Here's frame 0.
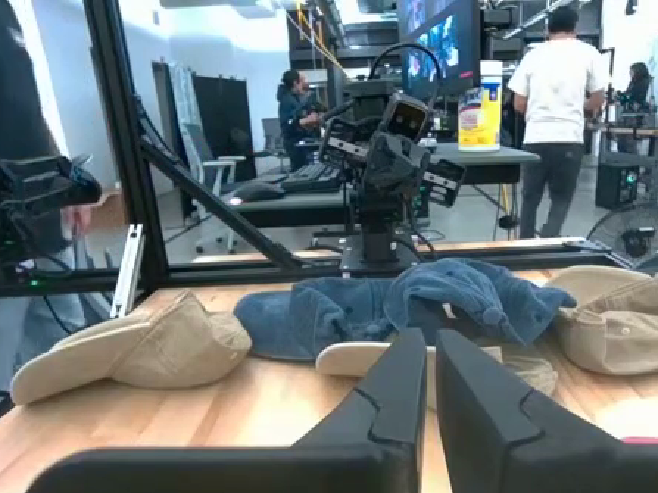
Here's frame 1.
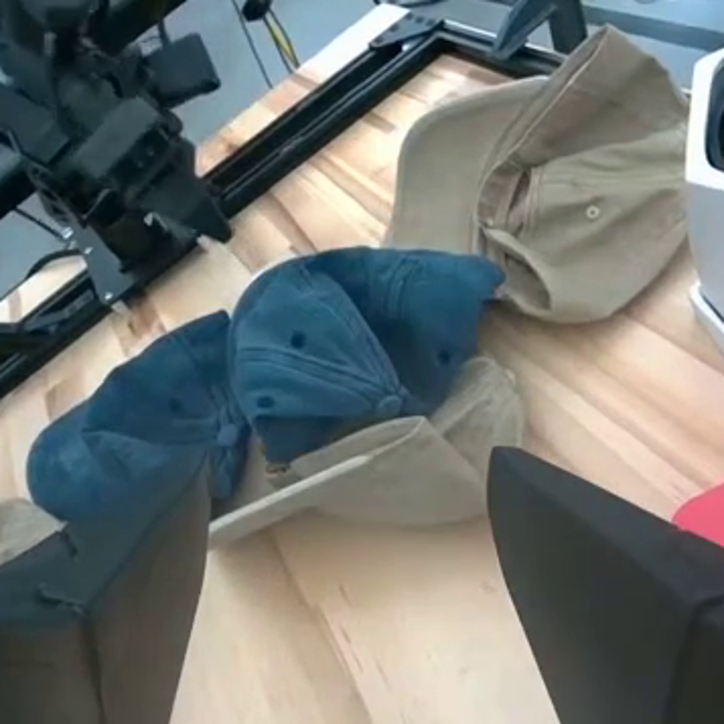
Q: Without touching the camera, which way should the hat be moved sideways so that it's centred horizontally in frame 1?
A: left
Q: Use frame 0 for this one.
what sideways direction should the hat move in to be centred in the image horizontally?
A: right
